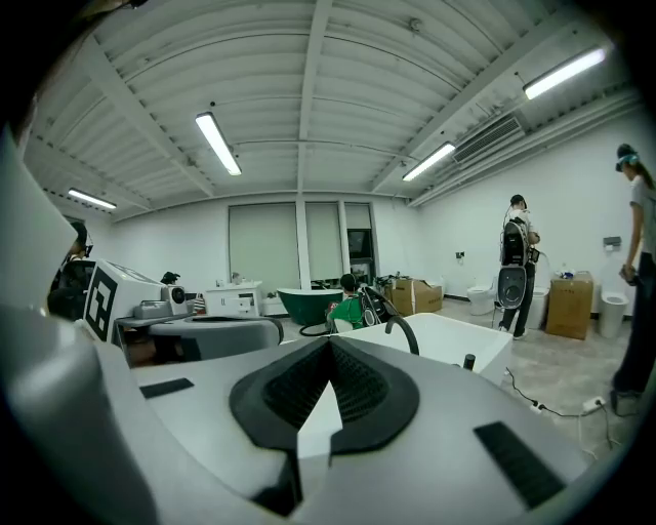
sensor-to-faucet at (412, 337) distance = 0.38 m
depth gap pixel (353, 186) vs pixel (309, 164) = 0.85 m
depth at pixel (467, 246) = 2.77 m
